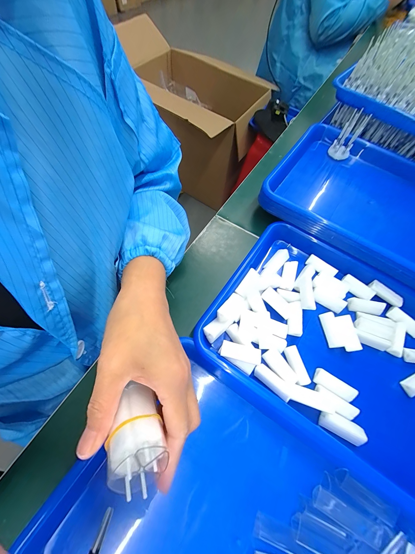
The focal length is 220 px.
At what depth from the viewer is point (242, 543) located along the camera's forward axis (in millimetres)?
206

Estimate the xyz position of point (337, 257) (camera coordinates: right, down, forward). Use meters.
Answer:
(0.202, -0.030, 0.340)

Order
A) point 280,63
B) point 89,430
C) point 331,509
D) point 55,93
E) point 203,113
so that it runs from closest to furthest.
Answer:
point 55,93, point 89,430, point 331,509, point 203,113, point 280,63

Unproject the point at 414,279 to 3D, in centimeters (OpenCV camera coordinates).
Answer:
(28.8, 0.3, 30.4)

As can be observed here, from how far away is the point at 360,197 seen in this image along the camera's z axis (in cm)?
40.2

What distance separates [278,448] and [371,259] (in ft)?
0.922

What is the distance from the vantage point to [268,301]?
11.76 inches

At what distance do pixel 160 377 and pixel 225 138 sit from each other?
1.061 metres

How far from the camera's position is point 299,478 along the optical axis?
23.2 cm

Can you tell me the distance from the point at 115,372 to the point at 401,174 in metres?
0.567

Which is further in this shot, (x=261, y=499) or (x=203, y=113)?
(x=203, y=113)

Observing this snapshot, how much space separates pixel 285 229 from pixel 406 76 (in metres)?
0.347

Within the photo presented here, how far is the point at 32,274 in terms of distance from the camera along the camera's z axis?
152 mm

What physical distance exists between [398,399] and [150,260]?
0.340m

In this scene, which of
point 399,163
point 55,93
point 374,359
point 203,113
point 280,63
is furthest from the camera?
point 280,63

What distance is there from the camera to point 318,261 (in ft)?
1.109

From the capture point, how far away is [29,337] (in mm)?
175

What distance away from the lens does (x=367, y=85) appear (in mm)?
413

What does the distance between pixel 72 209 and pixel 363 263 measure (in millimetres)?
376

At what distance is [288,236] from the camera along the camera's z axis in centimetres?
35.9

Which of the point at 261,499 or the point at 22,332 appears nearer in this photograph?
the point at 22,332

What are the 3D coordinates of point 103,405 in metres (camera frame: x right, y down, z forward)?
(-0.075, 0.092, 0.157)

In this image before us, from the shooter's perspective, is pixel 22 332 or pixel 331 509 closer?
pixel 22 332
